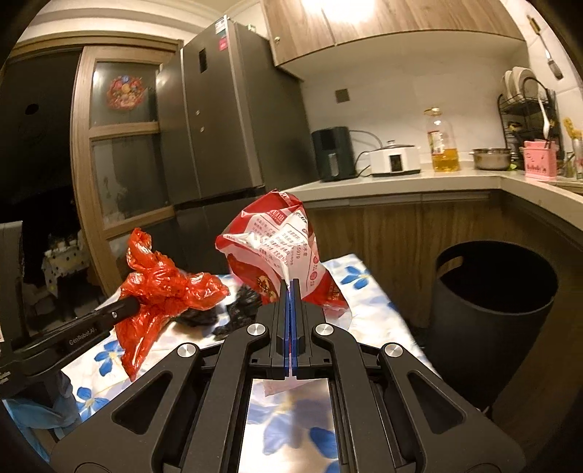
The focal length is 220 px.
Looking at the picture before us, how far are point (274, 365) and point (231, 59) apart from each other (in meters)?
1.11

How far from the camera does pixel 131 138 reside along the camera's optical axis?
1.07 metres

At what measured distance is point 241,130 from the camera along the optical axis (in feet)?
2.80

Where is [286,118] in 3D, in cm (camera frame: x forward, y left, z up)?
(114.2, 1.4, 63.8)

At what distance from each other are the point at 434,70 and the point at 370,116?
0.57 m

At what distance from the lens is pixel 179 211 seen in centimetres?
126.5

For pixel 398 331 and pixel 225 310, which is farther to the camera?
pixel 225 310

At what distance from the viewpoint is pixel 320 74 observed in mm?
1206

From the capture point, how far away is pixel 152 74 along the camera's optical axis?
109.5 cm

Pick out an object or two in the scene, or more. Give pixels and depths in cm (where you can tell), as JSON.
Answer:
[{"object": "black trash bin", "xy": [491, 302]}, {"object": "kitchen counter", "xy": [418, 182], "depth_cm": 69.4}, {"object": "grey fridge", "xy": [225, 127], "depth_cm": 88.5}]

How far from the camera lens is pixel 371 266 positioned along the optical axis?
899 mm

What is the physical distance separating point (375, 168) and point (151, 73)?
1.68 metres

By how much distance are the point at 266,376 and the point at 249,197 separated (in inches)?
35.89

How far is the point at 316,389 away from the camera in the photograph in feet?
0.66

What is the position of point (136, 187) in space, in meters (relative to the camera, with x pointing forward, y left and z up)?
(1.167, 0.982, 0.282)

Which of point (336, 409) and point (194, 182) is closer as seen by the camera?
point (336, 409)

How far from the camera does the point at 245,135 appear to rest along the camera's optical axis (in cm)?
86.3
